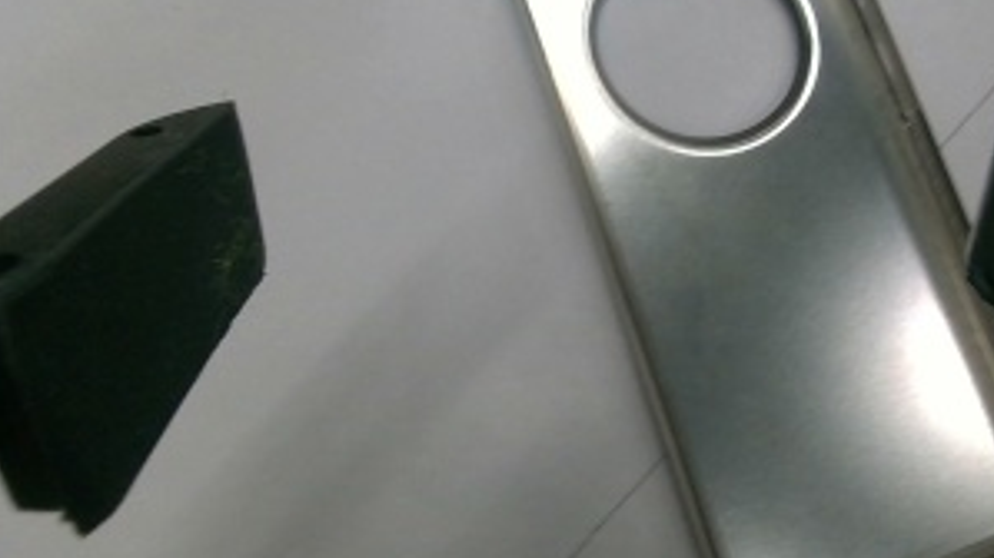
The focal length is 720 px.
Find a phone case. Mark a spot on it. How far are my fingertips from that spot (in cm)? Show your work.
Where the fingertips would meet: at (600, 161), depth: about 10.8 cm
Phone case: at (796, 277), depth: about 16.2 cm
Forward = object depth - fingertip depth = 16.2 - 10.8 = 5.4 cm
Right of the fingertips: about 4.6 cm
Down from the fingertips: about 2.4 cm
Total distance = sqrt(forward^2 + right^2 + down^2) = sqrt(5.4^2 + 4.6^2 + 2.4^2) = 7.5 cm
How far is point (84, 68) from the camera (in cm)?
15.7
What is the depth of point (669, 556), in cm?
14.6
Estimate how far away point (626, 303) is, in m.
0.157
